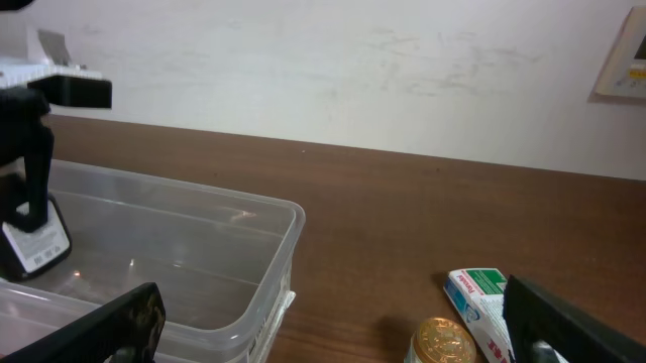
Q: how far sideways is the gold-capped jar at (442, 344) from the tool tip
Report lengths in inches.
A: Right by 3.2 inches
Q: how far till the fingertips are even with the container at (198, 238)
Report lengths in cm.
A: 18.4 centimeters
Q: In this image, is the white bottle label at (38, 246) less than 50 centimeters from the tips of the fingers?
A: Yes
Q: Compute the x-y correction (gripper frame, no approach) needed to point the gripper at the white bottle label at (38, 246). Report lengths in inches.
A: Left by 8.9 inches, down by 3.3 inches
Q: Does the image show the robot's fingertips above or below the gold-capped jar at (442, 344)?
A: Above
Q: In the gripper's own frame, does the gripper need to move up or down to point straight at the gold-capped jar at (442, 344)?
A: Down
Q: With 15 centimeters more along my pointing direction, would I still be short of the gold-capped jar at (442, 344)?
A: No
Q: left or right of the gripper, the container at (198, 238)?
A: Left
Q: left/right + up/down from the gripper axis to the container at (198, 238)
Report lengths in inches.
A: Left by 4.6 inches, down by 4.2 inches
